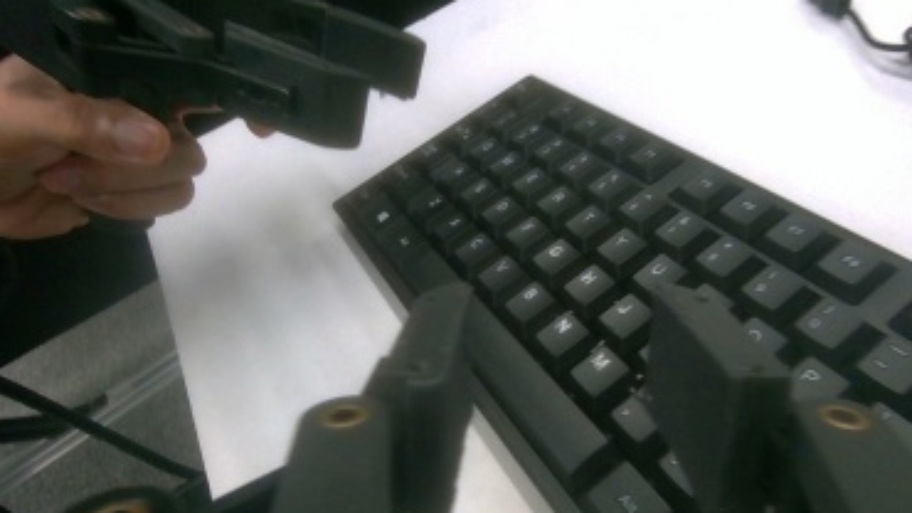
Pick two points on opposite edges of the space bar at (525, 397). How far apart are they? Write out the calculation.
True size ≈ 1.7 cm
Opposite edges: (509, 413), (549, 376)
Size in the image = √((549 - 509)² + (413 - 376)²) = 54 px
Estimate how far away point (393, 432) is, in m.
0.068
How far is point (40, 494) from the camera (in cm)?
104.6
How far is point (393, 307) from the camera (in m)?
0.232
